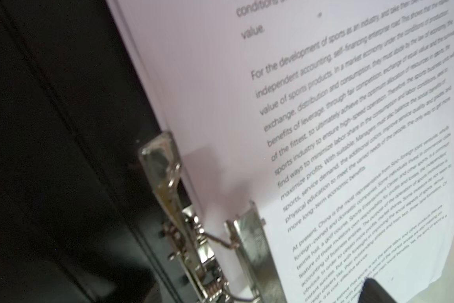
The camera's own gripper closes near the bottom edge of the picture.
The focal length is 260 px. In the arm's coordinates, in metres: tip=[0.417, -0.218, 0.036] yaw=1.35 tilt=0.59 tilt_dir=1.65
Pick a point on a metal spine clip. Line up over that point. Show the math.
Metal spine clip: at (259, 267)
Where the gripper would land: (251, 302)
Error right in the picture ≈ 0.002 m
Error up in the picture ≈ 0.015 m
Picture right, in the arm's axes = (cos(yaw), sin(yaw)) = (cos(1.35), sin(1.35)) = (0.219, 0.976)
Picture up, in the arm's axes = (-sin(yaw), cos(yaw)) = (-0.976, 0.219)
Move = error right × picture right + error up × picture up = 0.002 × (0.219, 0.976) + 0.015 × (-0.976, 0.219) = (-0.014, 0.005) m
Target = tip + move = (0.417, -0.218) + (-0.014, 0.005) = (0.403, -0.213) m
Length of the move = √((-0.014)² + 0.005²) = 0.015 m
Lined up to begin with (within 0.02 m)? 0.015 < 0.02, so yes
